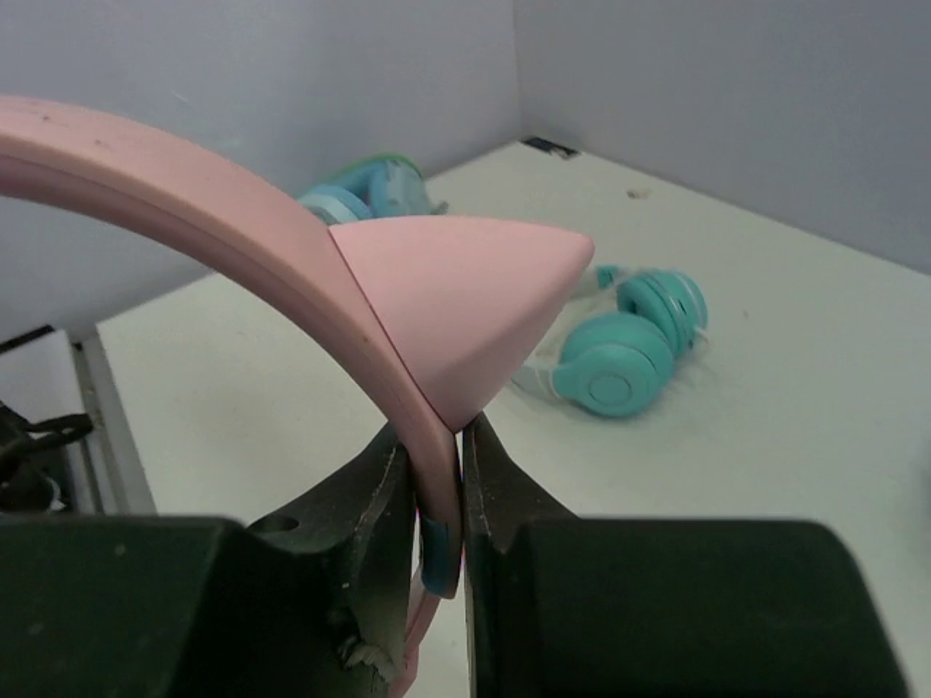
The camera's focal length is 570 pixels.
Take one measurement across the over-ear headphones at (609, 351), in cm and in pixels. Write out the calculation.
Real size ≈ 13.9 cm
Edge pixels: (574, 402), (667, 270)
Size in pixels = √((667 - 574)² + (402 - 270)²) = 161 px
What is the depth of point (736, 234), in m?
0.64
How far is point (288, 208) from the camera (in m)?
0.10
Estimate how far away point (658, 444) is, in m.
0.45
